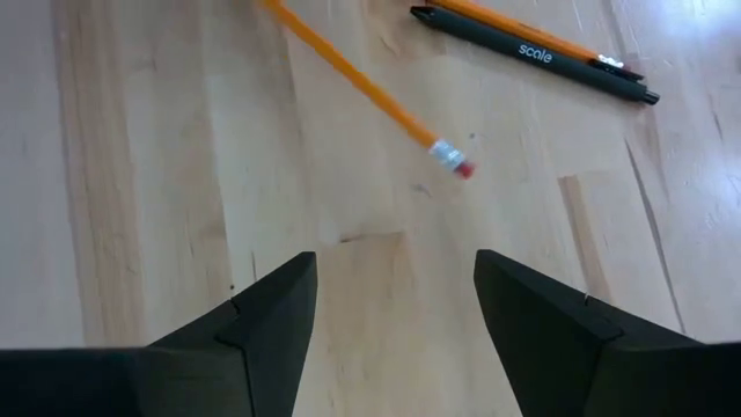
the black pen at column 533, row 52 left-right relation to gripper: right
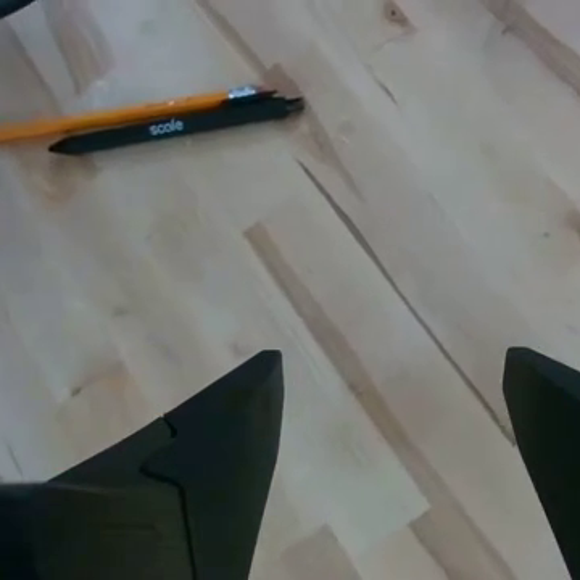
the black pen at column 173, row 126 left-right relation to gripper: left
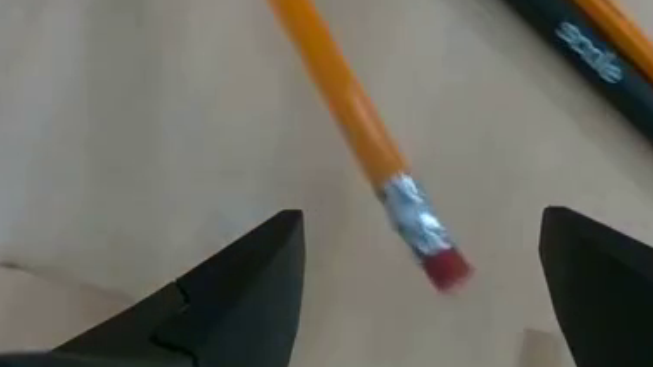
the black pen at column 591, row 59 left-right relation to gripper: right
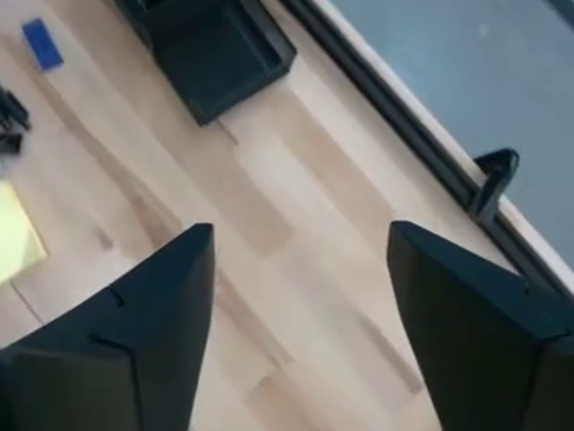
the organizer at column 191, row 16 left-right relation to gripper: left
